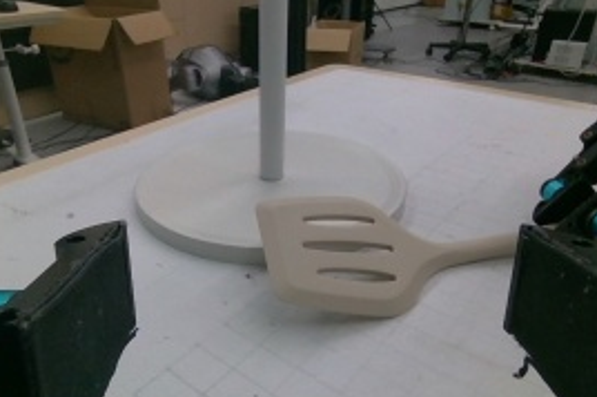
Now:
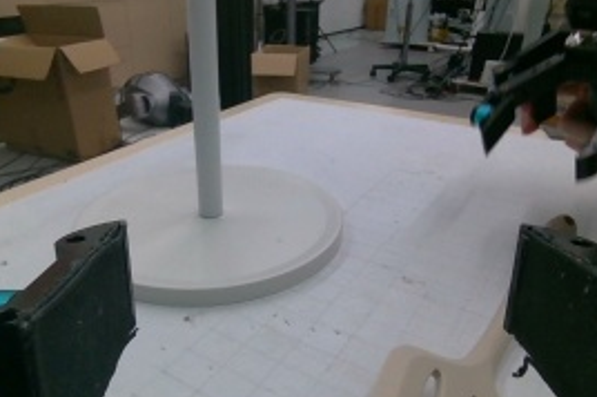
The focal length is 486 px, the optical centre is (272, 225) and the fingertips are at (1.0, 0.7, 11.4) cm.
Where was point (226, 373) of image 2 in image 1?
[287, 330]
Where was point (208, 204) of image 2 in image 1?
[268, 167]
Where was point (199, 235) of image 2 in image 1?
[259, 197]
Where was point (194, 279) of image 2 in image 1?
[256, 238]
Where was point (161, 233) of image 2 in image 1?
[221, 193]
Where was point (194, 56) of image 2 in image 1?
[265, 27]
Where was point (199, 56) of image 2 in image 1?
[269, 27]
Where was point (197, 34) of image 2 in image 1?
[267, 6]
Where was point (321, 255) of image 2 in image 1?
[385, 221]
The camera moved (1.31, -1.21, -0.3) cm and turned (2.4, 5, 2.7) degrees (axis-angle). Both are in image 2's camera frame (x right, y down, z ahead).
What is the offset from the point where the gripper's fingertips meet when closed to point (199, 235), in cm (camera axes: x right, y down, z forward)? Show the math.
In image 1: (259, 197)
Lens distortion: small
With the camera's turn undone = (259, 197) rotated by (-2.4, -5, -2.7) degrees = (216, 219)
Shift in x = 216 - 199 = 17 px
Pixels from centre = 216 - 272 = -56 px
Depth = (focal length * move right - pixels from centre * move ahead) / shift = (486 * 1.31 - (-56) * (-0.3)) / 17 = (636.66 - 16.8) / 17 = 619.86 / 17 = 36.5 cm
Right of the camera = (x - centre x) * depth / focal length = (199 - 272) * 36.5 / 486 = -5.5 cm
Down from the camera = (y - centre y) * depth / focal length = (235 - 225) * 36.5 / 486 = 0.8 cm
Offset = (right, down, depth) - fingertips = (-5.5, 0.8, 36.5) - (1.0, 0.7, 11.4) = (-6.5, 0.1, 25.1) cm
Between the fingers? no
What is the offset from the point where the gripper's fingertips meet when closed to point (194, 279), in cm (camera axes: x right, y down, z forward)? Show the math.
In image 1: (256, 238)
Lens distortion: small
With the camera's turn undone = (256, 238) rotated by (-2.4, -5, -2.7) degrees = (214, 260)
Shift in x = 214 - 194 = 20 px
Pixels from centre = 214 - 272 = -58 px
Depth = (focal length * move right - pixels from centre * move ahead) / shift = (486 * 1.31 - (-58) * (-0.3)) / 20 = (636.66 - 17.4) / 20 = 619.26 / 20 = 31.0 cm
Right of the camera = (x - centre x) * depth / focal length = (194 - 272) * 31.0 / 486 = -5.0 cm
Down from the camera = (y - centre y) * depth / focal length = (279 - 225) * 31.0 / 486 = 3.4 cm
Offset = (right, down, depth) - fingertips = (-5.0, 3.4, 31.0) - (1.0, 0.7, 11.4) = (-6.0, 2.7, 19.6) cm
Between the fingers? no
